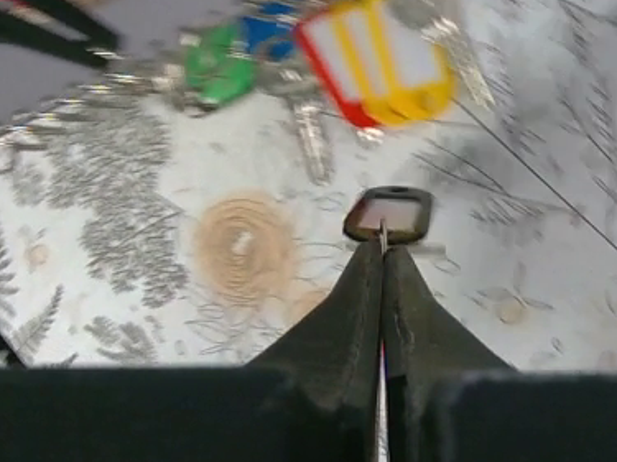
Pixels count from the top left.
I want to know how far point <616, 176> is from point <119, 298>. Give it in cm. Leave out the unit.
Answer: 18.8
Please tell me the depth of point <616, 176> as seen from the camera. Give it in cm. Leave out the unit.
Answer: 18.9
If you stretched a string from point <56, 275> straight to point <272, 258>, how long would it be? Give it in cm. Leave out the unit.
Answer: 9.4
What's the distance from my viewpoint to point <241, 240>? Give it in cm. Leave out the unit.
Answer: 24.0
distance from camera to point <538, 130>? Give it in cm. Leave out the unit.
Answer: 19.6
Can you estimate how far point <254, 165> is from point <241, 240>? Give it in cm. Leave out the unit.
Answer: 2.8
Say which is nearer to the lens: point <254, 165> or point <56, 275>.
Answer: point <254, 165>
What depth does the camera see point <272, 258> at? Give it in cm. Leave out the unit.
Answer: 23.6
